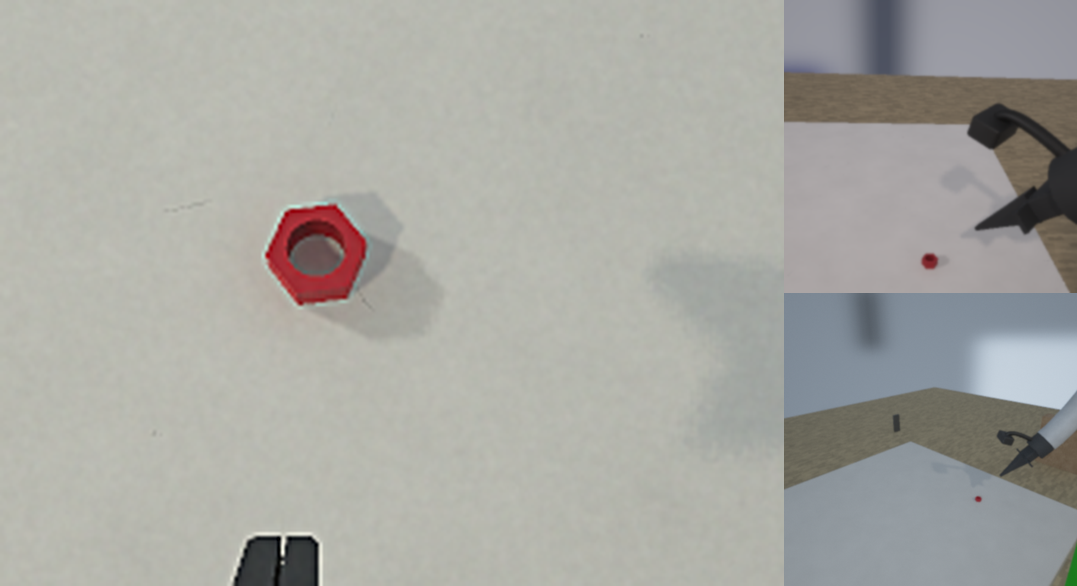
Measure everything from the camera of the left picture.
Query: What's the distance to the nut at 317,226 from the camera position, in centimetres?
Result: 20.9
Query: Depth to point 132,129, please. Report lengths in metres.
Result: 0.220
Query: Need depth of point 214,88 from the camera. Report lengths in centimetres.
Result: 22.4
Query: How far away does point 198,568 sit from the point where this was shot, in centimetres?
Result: 19.4
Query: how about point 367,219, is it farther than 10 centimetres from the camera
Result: Yep.
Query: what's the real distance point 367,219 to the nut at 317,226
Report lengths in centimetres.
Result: 1.4
